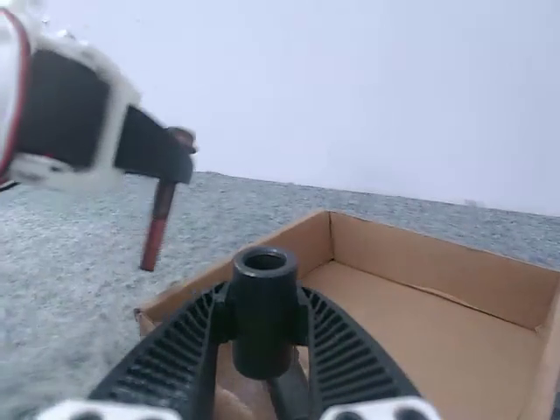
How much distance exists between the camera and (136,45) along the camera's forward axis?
1.711ft

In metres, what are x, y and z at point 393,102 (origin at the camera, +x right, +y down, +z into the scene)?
(0.115, -0.118, 0.432)

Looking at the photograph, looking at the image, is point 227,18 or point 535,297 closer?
point 535,297

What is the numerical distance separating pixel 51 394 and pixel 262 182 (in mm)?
357

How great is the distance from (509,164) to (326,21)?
245 millimetres

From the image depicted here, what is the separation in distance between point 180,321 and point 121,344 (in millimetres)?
152

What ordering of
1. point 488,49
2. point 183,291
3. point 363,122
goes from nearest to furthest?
point 183,291 → point 488,49 → point 363,122

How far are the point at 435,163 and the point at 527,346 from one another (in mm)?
251

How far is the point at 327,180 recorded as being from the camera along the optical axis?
0.498 metres

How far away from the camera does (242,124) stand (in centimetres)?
51.0

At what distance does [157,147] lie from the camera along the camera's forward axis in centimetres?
15.3

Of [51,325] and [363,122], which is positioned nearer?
[51,325]

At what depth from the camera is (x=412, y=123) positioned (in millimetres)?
434

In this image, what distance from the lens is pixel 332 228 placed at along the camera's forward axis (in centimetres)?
31.2

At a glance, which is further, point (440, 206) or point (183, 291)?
point (440, 206)

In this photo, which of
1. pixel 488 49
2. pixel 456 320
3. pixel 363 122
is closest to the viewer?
pixel 456 320

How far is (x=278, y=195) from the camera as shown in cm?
47.1

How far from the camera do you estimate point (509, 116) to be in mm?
396

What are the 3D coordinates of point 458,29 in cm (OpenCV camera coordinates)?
(16.5, -17.6, 38.4)

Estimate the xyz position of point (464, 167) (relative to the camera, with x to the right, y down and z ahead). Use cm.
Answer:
(19.1, -4.7, 43.0)

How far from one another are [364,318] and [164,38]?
17.07 inches

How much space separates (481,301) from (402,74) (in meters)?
0.261

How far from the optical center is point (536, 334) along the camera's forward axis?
0.776 ft
